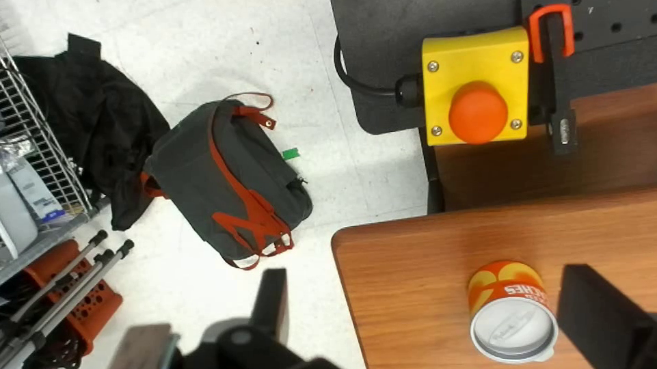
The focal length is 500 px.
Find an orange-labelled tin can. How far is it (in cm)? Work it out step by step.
Location: (513, 325)
Edges: (510, 261), (515, 363)
Apparent size = √((515 - 510)² + (363 - 261)²) = 102 px
Real size ≈ 8.6 cm
Depth = focal length × real size / apparent size = 500 × 8.6 / 102 = 42.2 cm
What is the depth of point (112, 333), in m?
1.851
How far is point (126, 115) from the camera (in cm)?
134.7
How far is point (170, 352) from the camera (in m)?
0.108
